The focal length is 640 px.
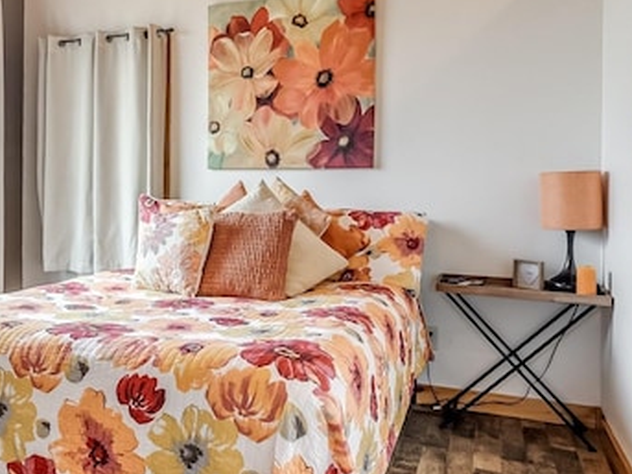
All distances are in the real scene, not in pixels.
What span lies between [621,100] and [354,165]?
4.04 ft

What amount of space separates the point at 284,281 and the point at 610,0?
1905 mm

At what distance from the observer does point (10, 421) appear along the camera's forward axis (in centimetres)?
169

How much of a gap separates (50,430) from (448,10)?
8.93 ft

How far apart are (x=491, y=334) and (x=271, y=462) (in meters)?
2.13

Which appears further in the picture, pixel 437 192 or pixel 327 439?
pixel 437 192

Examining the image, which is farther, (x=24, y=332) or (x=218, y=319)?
(x=218, y=319)

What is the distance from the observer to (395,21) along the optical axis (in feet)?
11.1

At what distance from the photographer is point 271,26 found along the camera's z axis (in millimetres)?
3500

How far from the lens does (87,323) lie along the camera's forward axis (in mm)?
1878

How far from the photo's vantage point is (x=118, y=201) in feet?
12.4

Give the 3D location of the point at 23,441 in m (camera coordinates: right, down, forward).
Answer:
(-0.80, 0.56, 1.68)

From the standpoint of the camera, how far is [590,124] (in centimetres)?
321

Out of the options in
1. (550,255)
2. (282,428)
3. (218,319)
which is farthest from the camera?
(550,255)

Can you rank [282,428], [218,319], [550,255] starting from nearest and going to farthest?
[282,428]
[218,319]
[550,255]

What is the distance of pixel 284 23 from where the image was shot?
3.48 m

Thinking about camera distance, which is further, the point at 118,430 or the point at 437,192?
the point at 437,192

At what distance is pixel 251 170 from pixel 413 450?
1662 millimetres

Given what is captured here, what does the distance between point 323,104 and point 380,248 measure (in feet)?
2.92

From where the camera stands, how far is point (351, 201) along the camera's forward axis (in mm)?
3506

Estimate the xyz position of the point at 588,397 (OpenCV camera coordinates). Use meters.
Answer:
(1.26, 0.75, 3.32)

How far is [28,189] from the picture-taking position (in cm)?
400

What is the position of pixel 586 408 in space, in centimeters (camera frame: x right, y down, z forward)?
(125, 80, 332)
